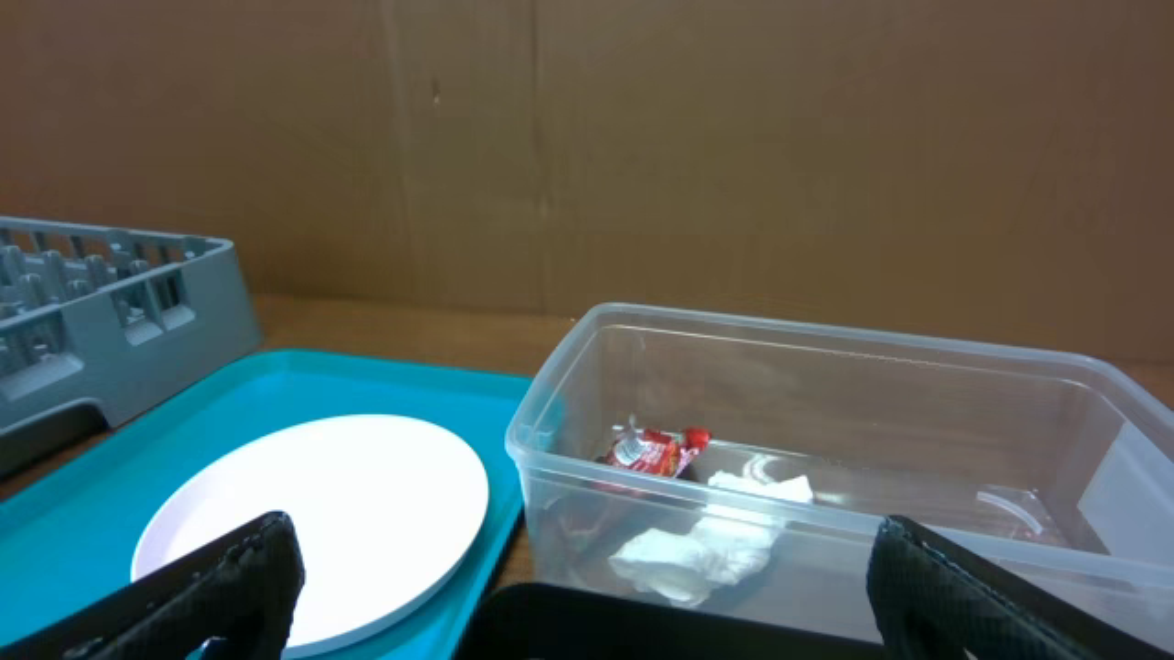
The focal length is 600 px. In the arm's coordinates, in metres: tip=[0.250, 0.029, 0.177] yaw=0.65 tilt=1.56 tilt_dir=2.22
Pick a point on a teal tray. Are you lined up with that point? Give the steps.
Teal tray: at (76, 519)
Where the gripper would land if lowered straight down: below the image
Error right in the image ≈ -0.307 m
Error up in the image ≈ 0.201 m
Image right, in the arm's axes = (cos(yaw), sin(yaw)) = (cos(0.65), sin(0.65)) = (0.796, 0.605)
Image up, in the arm's axes = (-sin(yaw), cos(yaw)) = (-0.605, 0.796)
Move = error right * image right + error up * image up = -0.307 * (0.796, 0.605) + 0.201 * (-0.605, 0.796) = (-0.366, -0.026) m
Goal = tip + move = (0.250, 0.029) + (-0.366, -0.026) = (-0.116, 0.003) m
Distance to move = sqrt((-0.366)^2 + (-0.026)^2) = 0.367 m
Lined up (within 0.02 m)? 0.367 >= 0.02, so no
